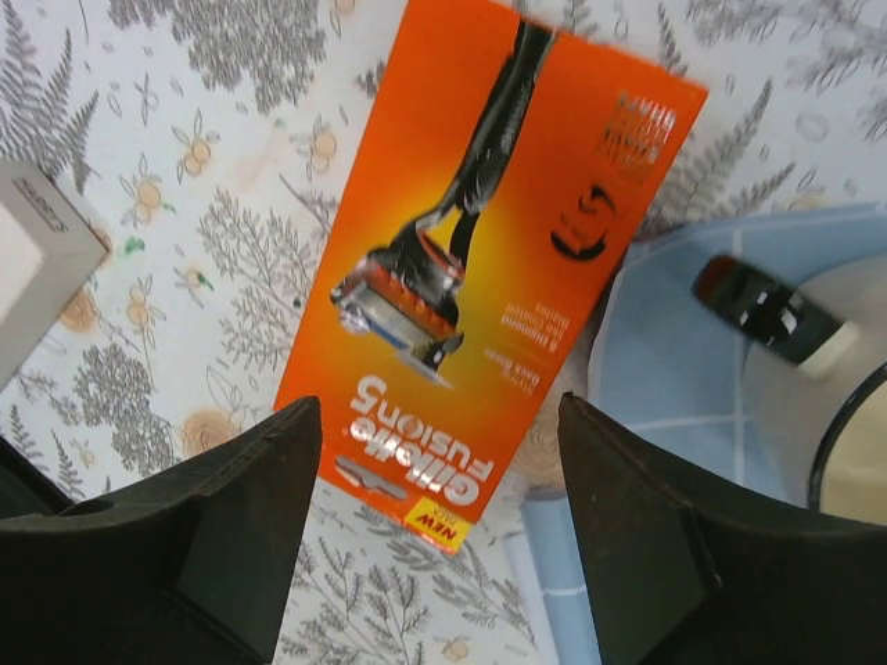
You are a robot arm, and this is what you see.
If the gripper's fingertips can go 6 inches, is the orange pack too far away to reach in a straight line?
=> No.
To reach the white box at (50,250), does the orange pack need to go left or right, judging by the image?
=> Left.
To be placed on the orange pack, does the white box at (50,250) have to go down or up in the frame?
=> Up.
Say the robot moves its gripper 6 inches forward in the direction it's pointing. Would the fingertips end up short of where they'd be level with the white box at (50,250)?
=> No.
